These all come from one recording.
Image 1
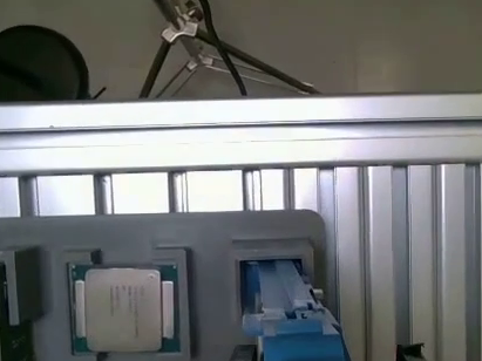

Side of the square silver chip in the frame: left.
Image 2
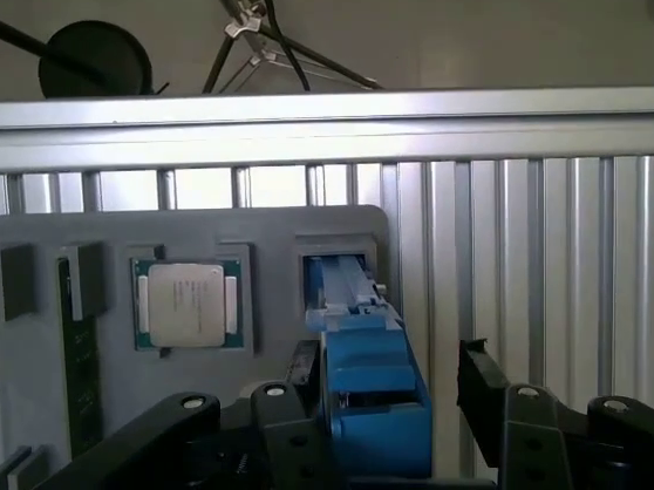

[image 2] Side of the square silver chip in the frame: left.
